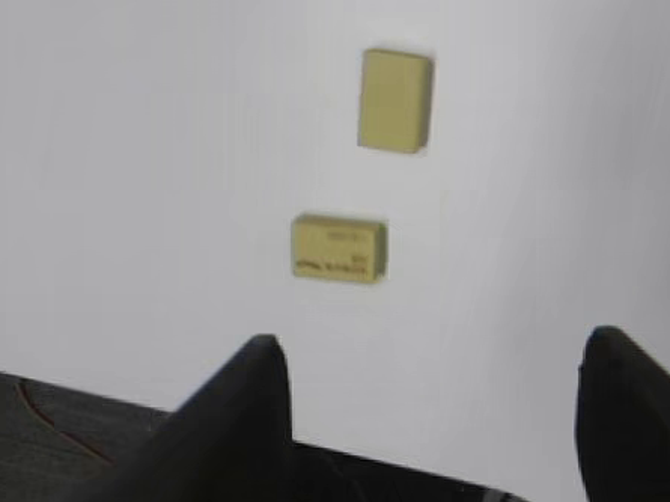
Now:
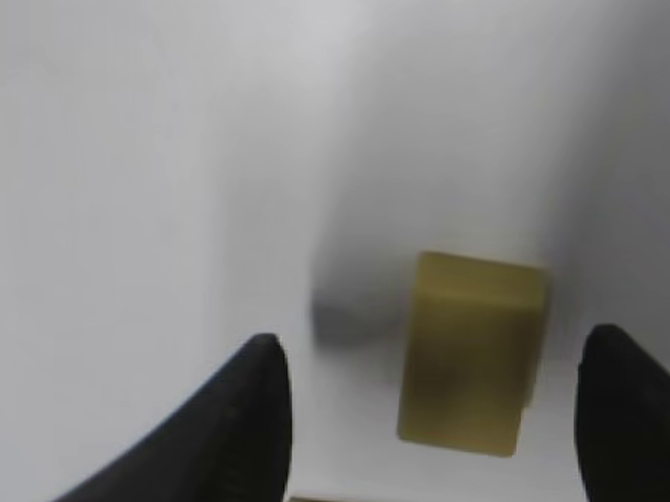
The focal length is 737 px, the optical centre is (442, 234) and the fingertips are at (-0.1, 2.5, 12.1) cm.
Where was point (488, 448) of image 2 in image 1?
[405, 149]
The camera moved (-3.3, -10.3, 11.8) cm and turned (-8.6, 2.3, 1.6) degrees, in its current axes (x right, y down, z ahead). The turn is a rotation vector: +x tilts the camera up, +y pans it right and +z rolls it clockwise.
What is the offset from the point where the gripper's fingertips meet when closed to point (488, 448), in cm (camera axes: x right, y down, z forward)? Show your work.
In image 1: (405, 149)
Lens distortion: small
Corrected for the turn = (405, 149) rotated by (8.6, -2.3, -1.6) degrees = (370, 35)
Disparity in y = 35 - 448 = -413 px
Pixels from centre = 35 - 234 = -199 px
Depth = (focal length * move down - pixels from centre * move ahead) / disparity = (737 * (-10.3) - (-199) * 11.8) / (-413) = (-7591.1 - (-2348.2)) / (-413) = -5242.9 / (-413) = 12.7 cm
Right of the camera = (x - centre x) * depth / focal length = (488 - 442) * 12.7 / 737 = 0.8 cm
Down from the camera = (y - centre y) * depth / focal length = (448 - 234) * 12.7 / 737 = 3.7 cm
Offset = (right, down, depth) - fingertips = (0.8, 3.7, 12.7) - (-0.1, 2.5, 12.1) = (0.9, 1.2, 0.6) cm
Would closing now pinch that exact spot? maybe
